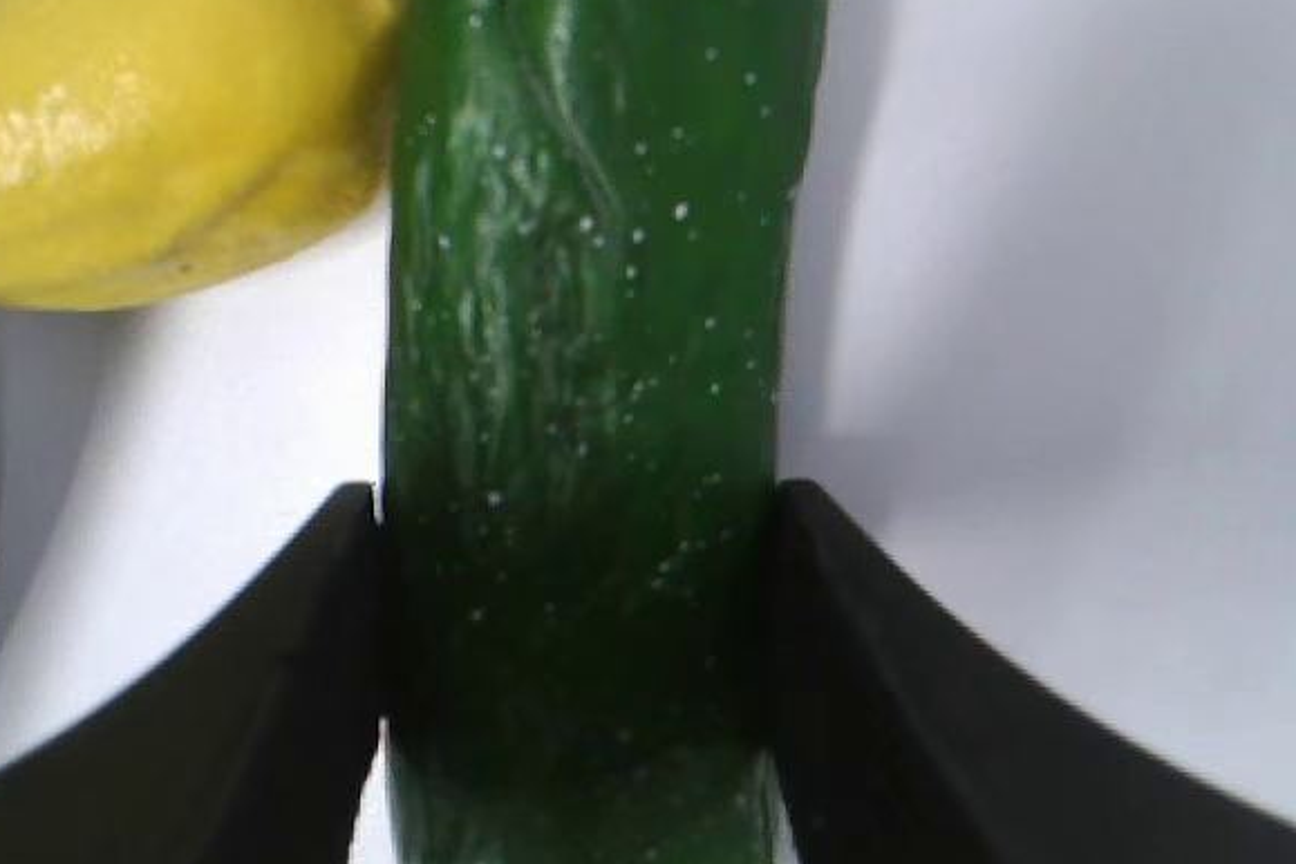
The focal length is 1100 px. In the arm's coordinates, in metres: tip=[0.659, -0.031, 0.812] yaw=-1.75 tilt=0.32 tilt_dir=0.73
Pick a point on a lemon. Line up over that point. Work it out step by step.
Lemon: at (113, 68)
Going straight down, the gripper lands at: (574, 559)
Offset right in the image ≈ -0.045 m
Offset up in the image ≈ 0.053 m
Image right, in the arm's axes = (cos(yaw), sin(yaw)) = (cos(-1.75), sin(-1.75)) = (-0.178, -0.984)
Image up, in the arm's axes = (-sin(yaw), cos(yaw)) = (0.984, -0.178)
Move = offset right × image right + offset up × image up = -0.045 × (-0.178, -0.984) + 0.053 × (0.984, -0.178) = (0.060, 0.035) m
New position = tip + move = (0.659, -0.031) + (0.060, 0.035) = (0.719, 0.004) m
Length of the move = √(0.060² + 0.035²) = 0.069 m
Lined up before moving (within 0.02 m)? 0.069 ≥ 0.02, so no
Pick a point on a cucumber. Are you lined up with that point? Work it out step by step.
Cucumber: at (592, 280)
Going straight down, the gripper lands at: (574, 559)
Offset right in the image ≈ 0.006 m
Offset up in the image ≈ 0.035 m
Image right, in the arm's axes = (cos(yaw), sin(yaw)) = (cos(-1.75), sin(-1.75)) = (-0.178, -0.984)
Image up, in the arm's axes = (-sin(yaw), cos(yaw)) = (0.984, -0.178)
Move = offset right × image right + offset up × image up = 0.006 × (-0.178, -0.984) + 0.035 × (0.984, -0.178) = (0.033, -0.012) m
New position = tip + move = (0.659, -0.031) + (0.033, -0.012) = (0.692, -0.043) m
Length of the move = √(0.033² + (-0.012)²) = 0.035 m
Lined up (within 0.02 m)? 0.035 ≥ 0.02, so no
